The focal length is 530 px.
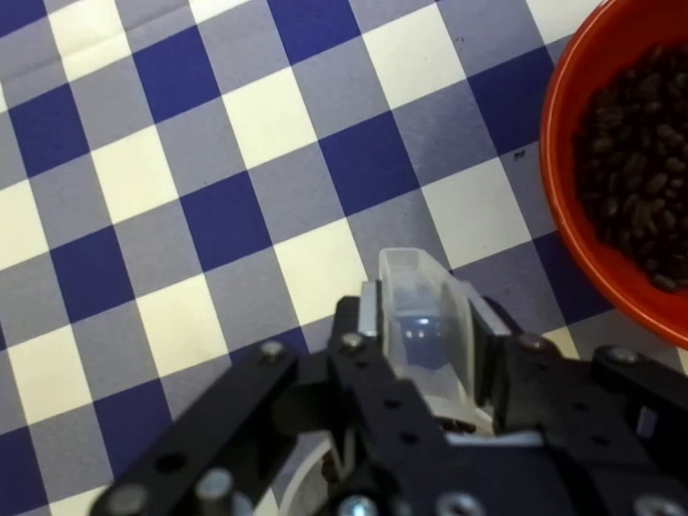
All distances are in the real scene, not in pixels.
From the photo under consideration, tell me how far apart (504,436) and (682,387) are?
0.043 m

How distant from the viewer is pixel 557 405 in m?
0.101

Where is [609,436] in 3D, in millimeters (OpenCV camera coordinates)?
(46, 31, 94)

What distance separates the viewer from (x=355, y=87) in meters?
0.274

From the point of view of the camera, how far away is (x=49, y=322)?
284mm

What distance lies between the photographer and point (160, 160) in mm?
283

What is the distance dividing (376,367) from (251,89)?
20.8 centimetres

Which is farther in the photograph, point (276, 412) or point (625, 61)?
point (625, 61)

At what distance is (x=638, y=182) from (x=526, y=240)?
0.172ft

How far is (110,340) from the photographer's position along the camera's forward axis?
280mm

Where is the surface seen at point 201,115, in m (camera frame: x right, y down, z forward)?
(-0.077, -0.077, 0.282)

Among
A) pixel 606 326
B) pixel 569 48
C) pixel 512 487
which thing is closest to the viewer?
pixel 512 487

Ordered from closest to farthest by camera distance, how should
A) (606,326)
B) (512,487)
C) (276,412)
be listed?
(512,487) → (276,412) → (606,326)

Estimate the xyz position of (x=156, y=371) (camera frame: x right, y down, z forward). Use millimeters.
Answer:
(-101, 61, 276)

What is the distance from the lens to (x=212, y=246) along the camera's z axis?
0.910 feet

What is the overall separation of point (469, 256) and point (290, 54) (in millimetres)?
141

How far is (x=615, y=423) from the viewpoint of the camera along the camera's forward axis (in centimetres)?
9.8

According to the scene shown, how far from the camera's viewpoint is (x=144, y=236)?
0.924ft

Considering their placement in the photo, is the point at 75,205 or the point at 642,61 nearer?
the point at 642,61

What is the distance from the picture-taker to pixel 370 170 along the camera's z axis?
0.888 feet

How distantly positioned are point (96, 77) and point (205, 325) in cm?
15.3
